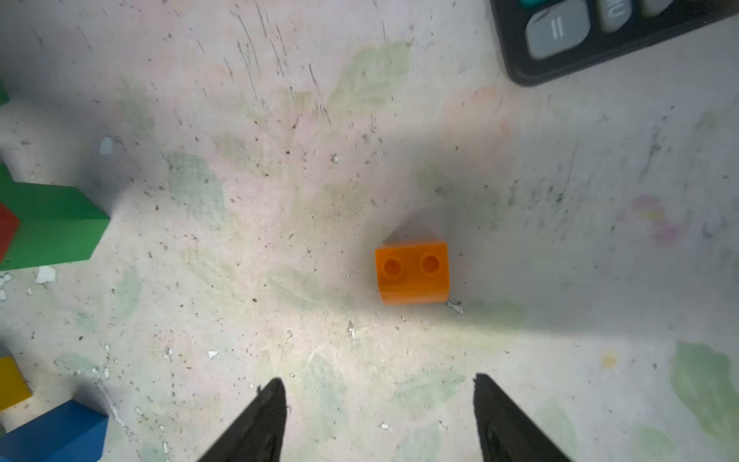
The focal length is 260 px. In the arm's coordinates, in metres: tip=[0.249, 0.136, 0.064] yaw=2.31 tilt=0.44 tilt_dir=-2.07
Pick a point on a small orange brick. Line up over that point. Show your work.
Small orange brick: pixel (412, 271)
Where the gripper would land: (388, 330)
Offset right in the picture ~ 0.013 m
Offset up in the picture ~ 0.037 m
Picture right, in the arm's axes = (cos(yaw), sin(yaw)) = (cos(2.31), sin(2.31)) = (-0.674, 0.739)
Picture up, in the arm's axes = (-sin(yaw), cos(yaw)) = (-0.739, -0.674)
Move = offset right * picture right + offset up * picture up = 0.013 * (-0.674, 0.739) + 0.037 * (-0.739, -0.674) = (-0.036, -0.015) m
Target = tip + move = (0.249, 0.136) + (-0.036, -0.015) = (0.213, 0.121) m
Length of the move = sqrt((-0.036)**2 + (-0.015)**2) = 0.039 m
Lined up already (within 0.02 m)? 0.039 >= 0.02, so no
